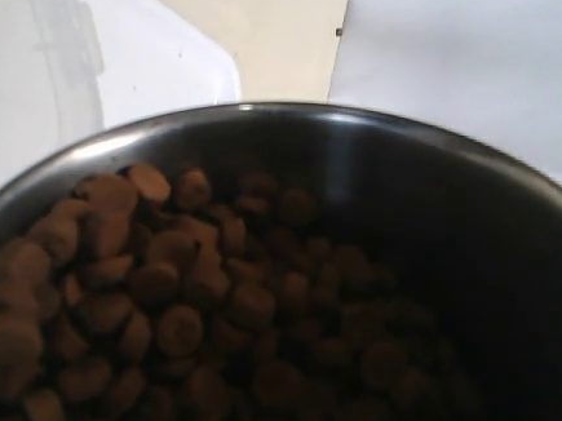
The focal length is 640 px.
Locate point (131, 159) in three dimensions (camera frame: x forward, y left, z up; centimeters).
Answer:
(12.1, 2.9, 1.0)

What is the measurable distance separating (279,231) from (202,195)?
18 mm

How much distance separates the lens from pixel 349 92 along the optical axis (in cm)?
61.2

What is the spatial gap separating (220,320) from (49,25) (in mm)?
73

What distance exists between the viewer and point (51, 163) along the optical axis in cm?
11.3

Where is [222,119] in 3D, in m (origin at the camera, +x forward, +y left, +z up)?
(0.124, 0.011, 0.018)

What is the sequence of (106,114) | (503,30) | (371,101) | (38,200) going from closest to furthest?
(38,200) < (106,114) < (503,30) < (371,101)

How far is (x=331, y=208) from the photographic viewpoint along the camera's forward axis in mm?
128

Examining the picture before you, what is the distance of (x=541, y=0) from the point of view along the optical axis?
542 mm

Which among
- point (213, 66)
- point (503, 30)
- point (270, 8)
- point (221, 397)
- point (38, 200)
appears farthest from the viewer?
point (503, 30)

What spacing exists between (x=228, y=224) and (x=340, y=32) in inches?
21.22

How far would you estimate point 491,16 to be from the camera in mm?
562

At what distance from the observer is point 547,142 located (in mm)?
511

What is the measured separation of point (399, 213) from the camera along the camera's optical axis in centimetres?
12.4

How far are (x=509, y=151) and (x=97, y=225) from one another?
468 millimetres

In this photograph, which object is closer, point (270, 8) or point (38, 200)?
point (38, 200)

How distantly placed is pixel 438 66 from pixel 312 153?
0.483 metres

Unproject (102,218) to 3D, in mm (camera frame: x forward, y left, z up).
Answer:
(113, 32, -1)

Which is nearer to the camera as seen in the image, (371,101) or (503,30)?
(503,30)

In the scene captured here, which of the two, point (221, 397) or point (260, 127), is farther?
point (260, 127)

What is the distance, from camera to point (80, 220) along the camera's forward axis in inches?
4.40

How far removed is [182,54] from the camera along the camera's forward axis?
1.362ft
